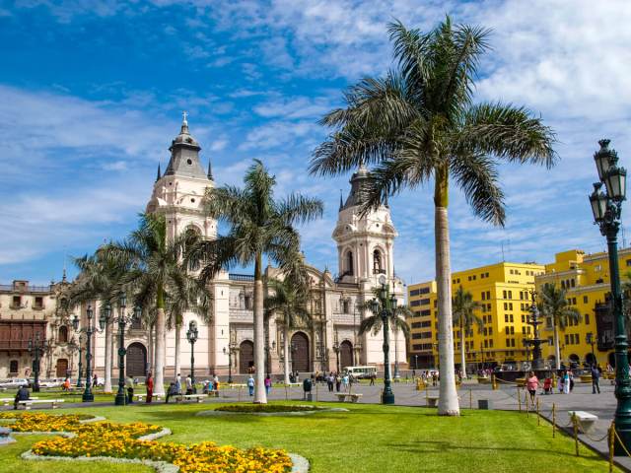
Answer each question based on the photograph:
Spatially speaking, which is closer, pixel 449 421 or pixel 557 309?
pixel 449 421

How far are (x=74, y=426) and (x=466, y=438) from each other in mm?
10007

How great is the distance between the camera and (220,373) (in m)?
66.3

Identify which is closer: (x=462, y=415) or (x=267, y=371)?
(x=462, y=415)

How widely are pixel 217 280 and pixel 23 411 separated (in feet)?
138

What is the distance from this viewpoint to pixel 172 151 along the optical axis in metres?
68.6

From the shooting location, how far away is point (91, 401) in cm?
3350

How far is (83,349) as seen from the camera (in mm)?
62375

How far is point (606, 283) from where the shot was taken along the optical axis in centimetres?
7506

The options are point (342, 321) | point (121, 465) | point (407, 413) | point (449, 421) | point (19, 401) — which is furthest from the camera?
point (342, 321)

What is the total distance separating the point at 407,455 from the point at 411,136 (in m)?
10.2

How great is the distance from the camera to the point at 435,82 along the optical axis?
20109 millimetres

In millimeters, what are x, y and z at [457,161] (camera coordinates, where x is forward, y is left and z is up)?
(20375, -4345, 2300)

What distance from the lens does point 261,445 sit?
44.9ft

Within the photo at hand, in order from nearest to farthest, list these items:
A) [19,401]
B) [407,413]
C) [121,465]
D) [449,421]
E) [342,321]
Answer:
[121,465]
[449,421]
[407,413]
[19,401]
[342,321]

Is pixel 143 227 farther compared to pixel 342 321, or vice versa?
pixel 342 321

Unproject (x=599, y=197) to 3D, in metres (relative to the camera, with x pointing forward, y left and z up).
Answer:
(12.86, -5.47, 0.75)

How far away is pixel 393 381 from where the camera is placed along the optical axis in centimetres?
6209

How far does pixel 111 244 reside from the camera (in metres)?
35.8

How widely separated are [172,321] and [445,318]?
120ft

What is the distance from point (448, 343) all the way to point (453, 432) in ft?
13.7

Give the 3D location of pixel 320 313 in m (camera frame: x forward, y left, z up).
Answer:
(76.44, -0.62, -8.85)

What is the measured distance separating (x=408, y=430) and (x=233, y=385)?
38.3m
